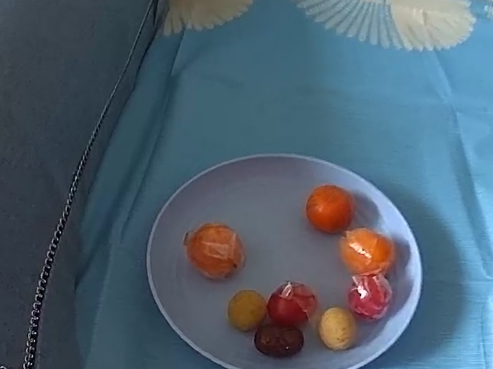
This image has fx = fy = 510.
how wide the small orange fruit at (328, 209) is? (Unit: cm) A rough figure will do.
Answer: approx. 4 centimetres
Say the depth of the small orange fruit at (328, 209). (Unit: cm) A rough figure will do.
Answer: approx. 37 centimetres
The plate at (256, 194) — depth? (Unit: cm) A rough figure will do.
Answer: approx. 40 centimetres
